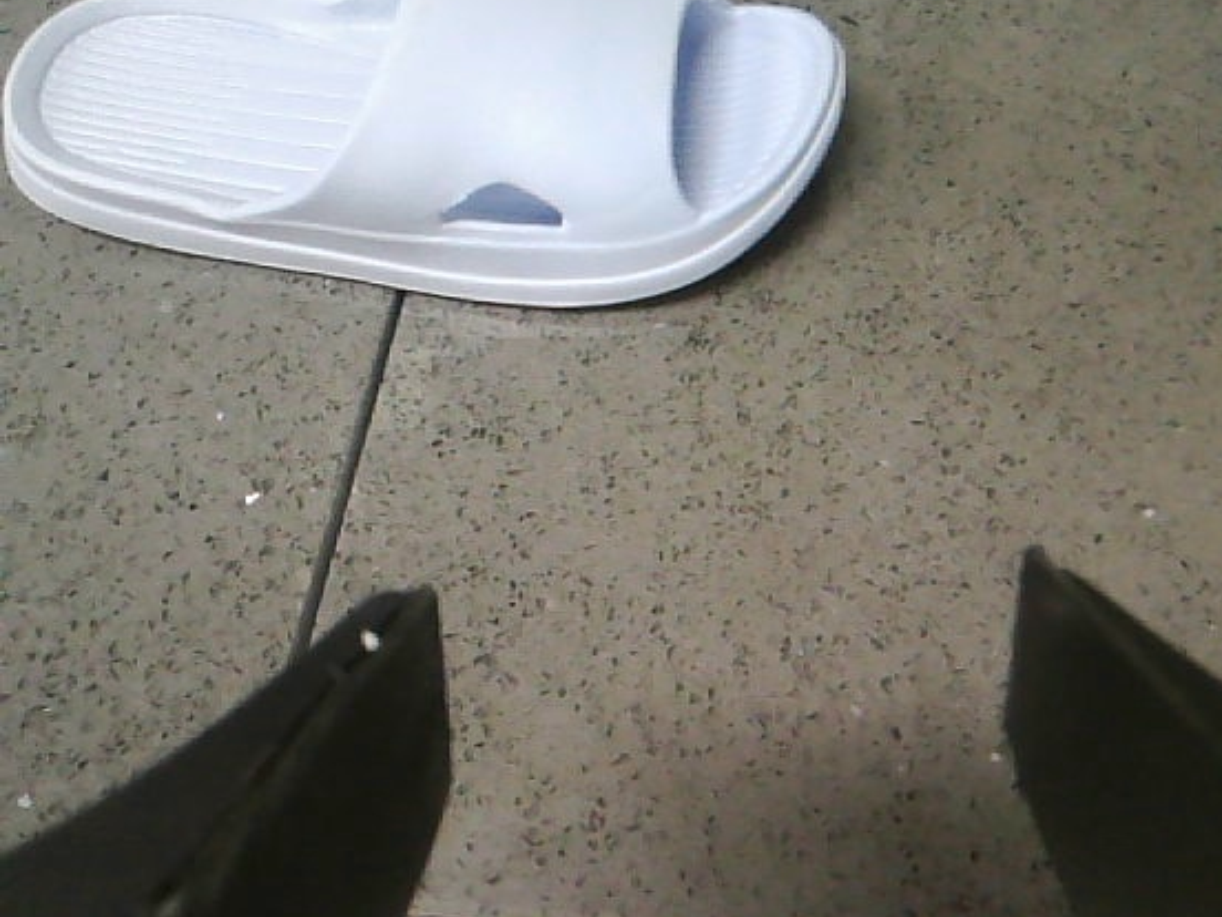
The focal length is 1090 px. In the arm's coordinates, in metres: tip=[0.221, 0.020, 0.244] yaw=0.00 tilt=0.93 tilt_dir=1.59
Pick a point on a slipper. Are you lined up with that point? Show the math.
Slipper: pixel (503, 118)
Going straight down, the gripper lands at: (748, 868)
Offset right in the picture ≈ -0.056 m
Offset up in the picture ≈ 0.168 m
Picture right, in the arm's axes = (cos(yaw), sin(yaw)) = (cos(0.00), sin(0.00)) = (1.000, 0.000)
Picture up, in the arm's axes = (-sin(yaw), cos(yaw)) = (0.000, 1.000)
Move = offset right · picture right + offset up · picture up = -0.056 · (1.000, 0.000) + 0.168 · (0.000, 1.000) = (-0.056, 0.168) m
Goal = tip + move = (0.221, 0.020) + (-0.056, 0.168) = (0.165, 0.188) m
Distance to move = √((-0.056)² + 0.168²) = 0.177 m
Lined up (within 0.02 m)? 0.177 ≥ 0.02, so no
